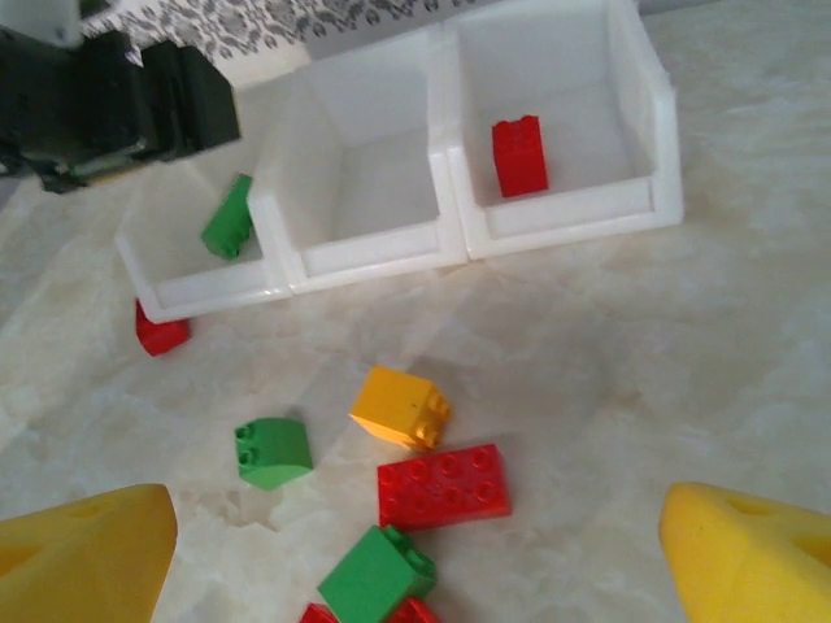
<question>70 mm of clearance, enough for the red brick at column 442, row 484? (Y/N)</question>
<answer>Y</answer>
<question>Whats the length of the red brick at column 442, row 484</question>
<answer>~63 mm</answer>
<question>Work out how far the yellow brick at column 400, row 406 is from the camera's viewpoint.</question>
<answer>~267 mm</answer>
